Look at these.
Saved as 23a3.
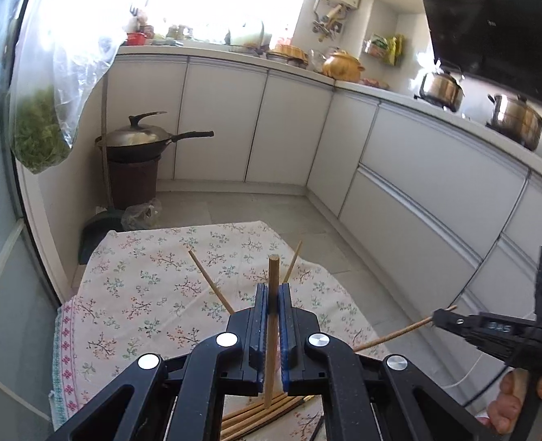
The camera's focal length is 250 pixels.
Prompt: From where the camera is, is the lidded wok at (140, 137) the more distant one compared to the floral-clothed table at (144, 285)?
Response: yes

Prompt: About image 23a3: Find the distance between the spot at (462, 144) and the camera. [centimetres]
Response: 63.3

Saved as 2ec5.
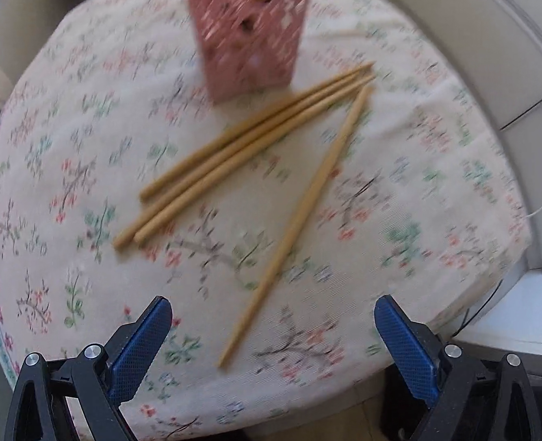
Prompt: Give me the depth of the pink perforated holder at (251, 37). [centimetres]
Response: 12.6

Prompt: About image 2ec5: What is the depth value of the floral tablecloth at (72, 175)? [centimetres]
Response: 15.6

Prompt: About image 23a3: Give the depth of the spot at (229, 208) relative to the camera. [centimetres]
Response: 134.1

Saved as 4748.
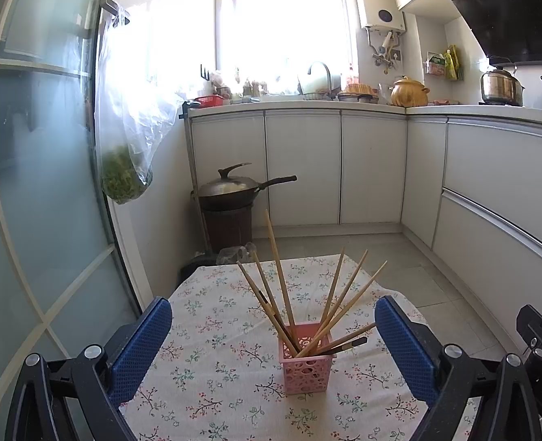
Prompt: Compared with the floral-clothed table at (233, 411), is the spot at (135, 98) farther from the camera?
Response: yes

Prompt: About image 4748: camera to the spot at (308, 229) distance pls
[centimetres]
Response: 148.0

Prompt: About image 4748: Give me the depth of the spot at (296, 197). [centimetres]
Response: 140.4

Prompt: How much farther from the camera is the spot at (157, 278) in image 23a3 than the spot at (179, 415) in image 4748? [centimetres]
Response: 19.0

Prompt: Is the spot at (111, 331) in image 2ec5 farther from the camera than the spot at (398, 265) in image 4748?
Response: no

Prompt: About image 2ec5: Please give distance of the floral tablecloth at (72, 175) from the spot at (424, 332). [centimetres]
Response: 24.8

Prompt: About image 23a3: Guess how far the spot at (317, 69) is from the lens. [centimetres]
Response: 142.3

